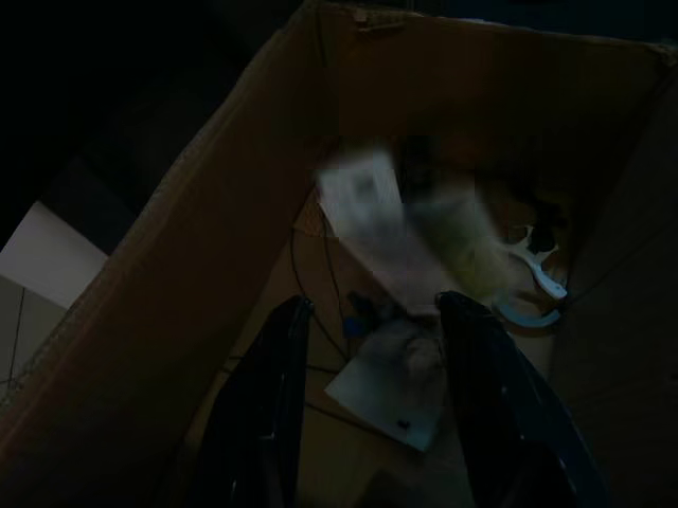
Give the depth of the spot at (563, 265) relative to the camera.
Approx. 13.8 inches.
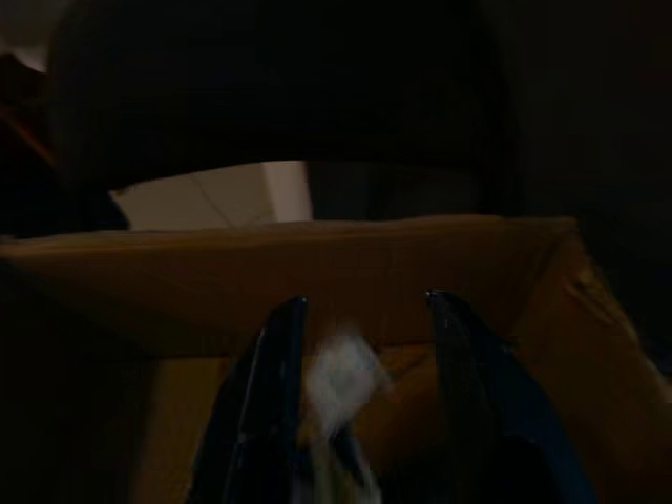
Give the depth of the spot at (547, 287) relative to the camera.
Approx. 12.7 inches.
